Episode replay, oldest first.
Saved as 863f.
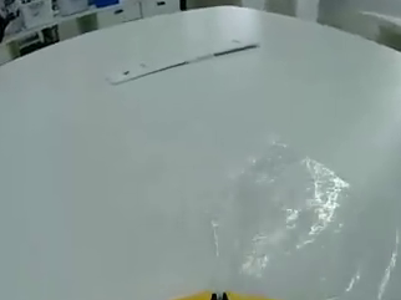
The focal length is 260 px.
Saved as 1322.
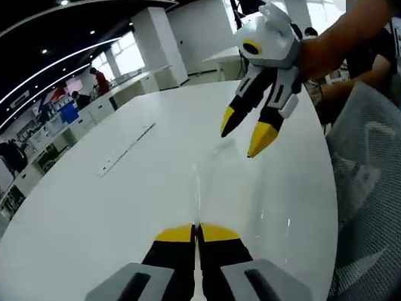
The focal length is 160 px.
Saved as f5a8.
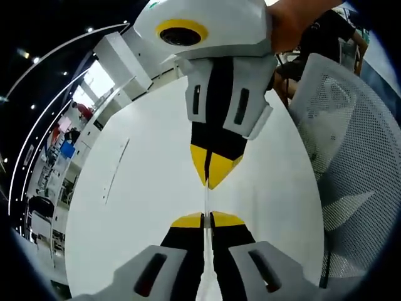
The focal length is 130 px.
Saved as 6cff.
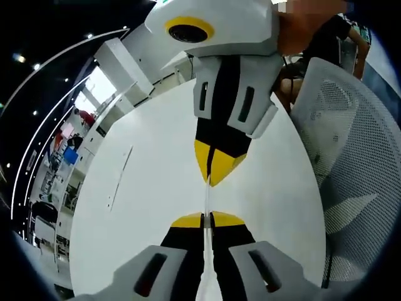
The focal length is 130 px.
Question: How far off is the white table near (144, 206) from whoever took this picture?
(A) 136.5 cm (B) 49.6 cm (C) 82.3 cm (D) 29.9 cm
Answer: D

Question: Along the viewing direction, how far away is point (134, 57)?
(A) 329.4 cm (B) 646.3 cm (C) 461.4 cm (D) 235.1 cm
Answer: A

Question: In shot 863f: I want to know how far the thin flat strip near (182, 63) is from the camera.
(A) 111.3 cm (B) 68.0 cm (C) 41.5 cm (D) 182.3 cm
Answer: C

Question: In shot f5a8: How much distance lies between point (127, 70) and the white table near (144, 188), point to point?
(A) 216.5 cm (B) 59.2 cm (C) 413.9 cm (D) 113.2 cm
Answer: C

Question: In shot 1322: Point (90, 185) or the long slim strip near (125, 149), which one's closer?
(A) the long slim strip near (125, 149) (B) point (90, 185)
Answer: B

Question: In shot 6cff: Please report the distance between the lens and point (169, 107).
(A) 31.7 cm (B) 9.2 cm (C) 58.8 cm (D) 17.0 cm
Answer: C

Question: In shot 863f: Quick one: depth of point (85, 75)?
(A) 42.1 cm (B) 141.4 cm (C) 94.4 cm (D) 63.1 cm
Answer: A

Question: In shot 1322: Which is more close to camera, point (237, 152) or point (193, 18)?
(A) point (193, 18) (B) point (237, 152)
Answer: B

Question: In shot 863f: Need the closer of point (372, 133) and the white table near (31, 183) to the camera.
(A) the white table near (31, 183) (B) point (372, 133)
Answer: A

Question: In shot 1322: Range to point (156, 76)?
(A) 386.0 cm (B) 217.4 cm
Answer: A

